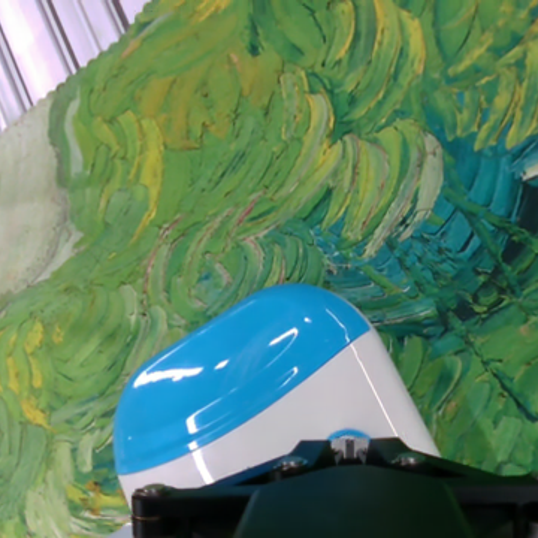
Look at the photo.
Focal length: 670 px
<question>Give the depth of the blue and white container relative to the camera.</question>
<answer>Around 11.7 inches.</answer>
